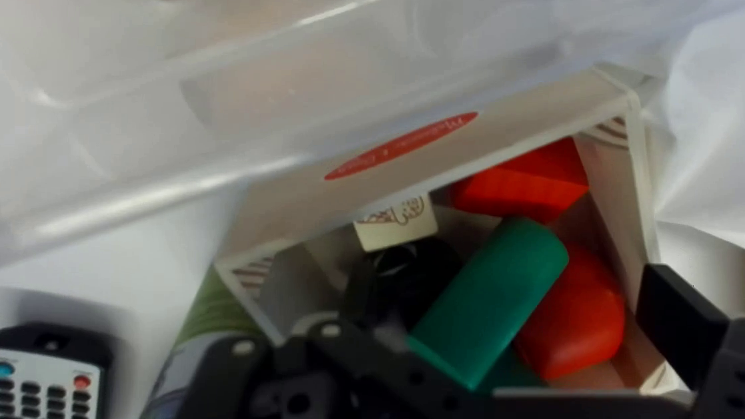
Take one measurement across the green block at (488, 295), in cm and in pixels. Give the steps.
Actual span ~ 2.8 cm
Edges: (458, 273), (524, 322)
Span in pixels = sqrt((524 - 458)**2 + (322 - 273)**2) = 82 px
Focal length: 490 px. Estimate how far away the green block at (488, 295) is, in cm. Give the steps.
Distance = focal length * actual span / span in pixels = 490 * 2.8 / 82 = 16.7 cm
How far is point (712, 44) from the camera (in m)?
0.15
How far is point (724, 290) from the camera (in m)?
0.24
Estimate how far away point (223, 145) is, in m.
0.18
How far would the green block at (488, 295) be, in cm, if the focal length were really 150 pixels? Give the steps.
Distance = focal length * actual span / span in pixels = 150 * 2.8 / 82 = 5.1 cm
